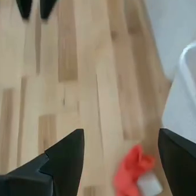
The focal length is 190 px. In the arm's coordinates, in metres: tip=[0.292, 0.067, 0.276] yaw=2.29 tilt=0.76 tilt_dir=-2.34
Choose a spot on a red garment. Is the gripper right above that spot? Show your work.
Red garment: pixel (134, 174)
Where the gripper would land: (118, 168)
Gap right in the picture: about 0.026 m
Gap up in the picture: about -0.010 m
Picture right, in the arm's axes = (cos(yaw), sin(yaw)) = (cos(2.29), sin(2.29)) = (-0.659, 0.752)
Picture up, in the arm's axes = (-sin(yaw), cos(yaw)) = (-0.752, -0.659)
Move = gap right * picture right + gap up * picture up = 0.026 * (-0.659, 0.752) + (-0.010) * (-0.752, -0.659) = (-0.010, 0.026) m
Goal = tip + move = (0.292, 0.067) + (-0.010, 0.026) = (0.282, 0.093) m
Distance to move = sqrt((-0.010)^2 + 0.026^2) = 0.028 m
Lined up (within 0.02 m)? 0.028 >= 0.02, so no
